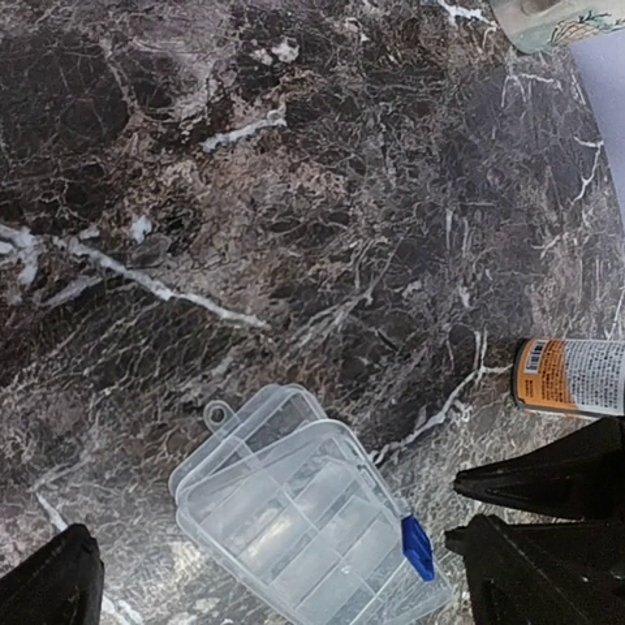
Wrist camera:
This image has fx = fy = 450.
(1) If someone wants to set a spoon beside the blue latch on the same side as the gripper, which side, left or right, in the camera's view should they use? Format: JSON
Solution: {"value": "left"}
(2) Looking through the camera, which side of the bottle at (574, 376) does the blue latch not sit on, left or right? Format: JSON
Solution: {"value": "right"}
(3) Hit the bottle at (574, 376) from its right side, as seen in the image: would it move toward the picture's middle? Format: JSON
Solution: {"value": "yes"}
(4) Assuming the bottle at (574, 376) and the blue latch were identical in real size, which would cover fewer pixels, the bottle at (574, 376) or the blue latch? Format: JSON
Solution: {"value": "the bottle"}
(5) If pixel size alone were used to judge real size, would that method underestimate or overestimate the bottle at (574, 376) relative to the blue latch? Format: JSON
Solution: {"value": "underestimate"}
